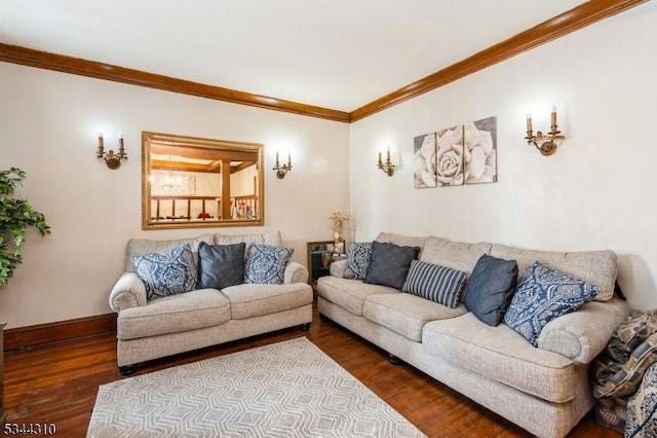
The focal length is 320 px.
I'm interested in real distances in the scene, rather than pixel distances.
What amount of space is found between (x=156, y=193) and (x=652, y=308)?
167 inches

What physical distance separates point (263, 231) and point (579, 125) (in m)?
3.30

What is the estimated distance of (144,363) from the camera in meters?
2.60

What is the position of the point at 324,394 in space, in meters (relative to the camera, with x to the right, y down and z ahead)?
(-0.02, 1.19, 2.19)

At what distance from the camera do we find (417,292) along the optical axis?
2.84m

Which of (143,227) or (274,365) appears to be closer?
(274,365)

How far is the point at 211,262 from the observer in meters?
3.21

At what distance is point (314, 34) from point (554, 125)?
1.99 m

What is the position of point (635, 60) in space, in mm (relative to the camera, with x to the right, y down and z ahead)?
(2020, -1042, 2115)

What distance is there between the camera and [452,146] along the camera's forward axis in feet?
10.7

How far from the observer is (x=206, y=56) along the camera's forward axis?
297 cm

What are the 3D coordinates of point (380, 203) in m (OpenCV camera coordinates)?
(0.68, -0.21, 4.24)

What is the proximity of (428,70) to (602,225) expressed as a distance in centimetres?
209

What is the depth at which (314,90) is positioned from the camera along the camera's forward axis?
3.82 meters

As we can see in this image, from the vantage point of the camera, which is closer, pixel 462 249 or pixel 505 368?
pixel 505 368

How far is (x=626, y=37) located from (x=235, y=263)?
3.57 meters

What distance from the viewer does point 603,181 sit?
7.43 ft

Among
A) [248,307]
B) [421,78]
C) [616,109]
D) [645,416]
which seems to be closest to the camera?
[645,416]

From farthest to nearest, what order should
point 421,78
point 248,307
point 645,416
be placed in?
1. point 421,78
2. point 248,307
3. point 645,416

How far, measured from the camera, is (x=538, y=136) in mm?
2521

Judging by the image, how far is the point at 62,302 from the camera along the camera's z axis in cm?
306

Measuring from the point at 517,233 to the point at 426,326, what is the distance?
1.22 m
